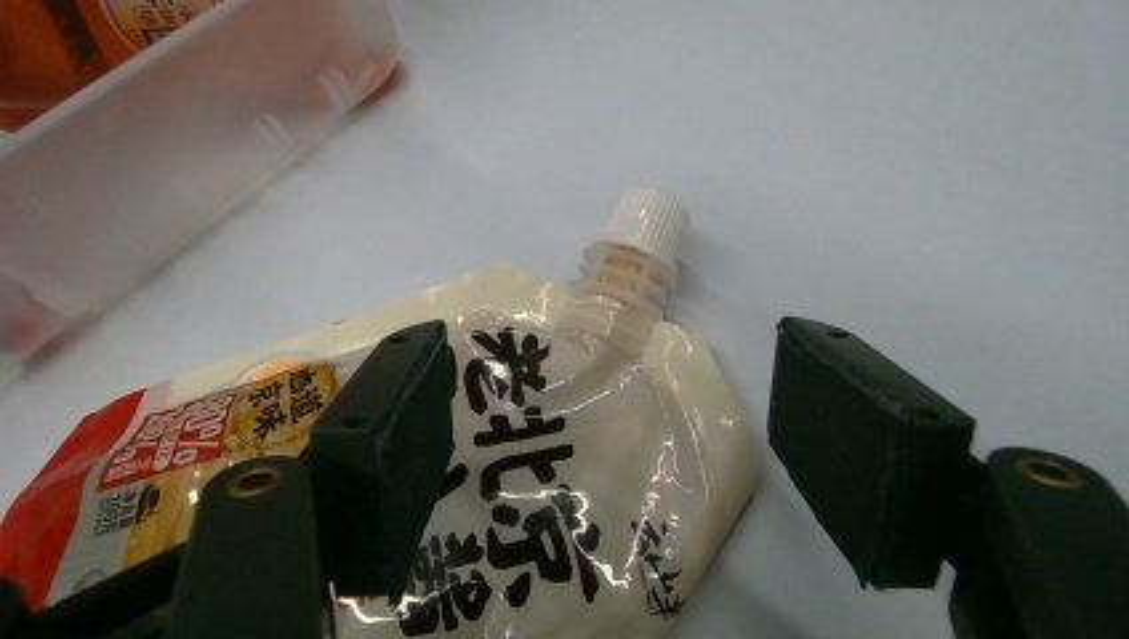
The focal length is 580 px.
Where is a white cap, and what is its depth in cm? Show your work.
Position in the image: (651, 222)
Endpoints: (615, 208), (683, 239)
Size in the image = √((683 - 615)² + (239 - 208)²) = 75 px
Physical size ≈ 1.7 cm
Depth = focal length · physical size / size in the image = 580 · 1.7 / 75 = 13.1 cm
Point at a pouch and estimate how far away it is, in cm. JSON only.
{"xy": [531, 507], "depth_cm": 10.3}
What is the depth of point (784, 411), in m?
0.097
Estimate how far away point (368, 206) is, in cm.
17.5
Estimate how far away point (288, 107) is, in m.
0.178
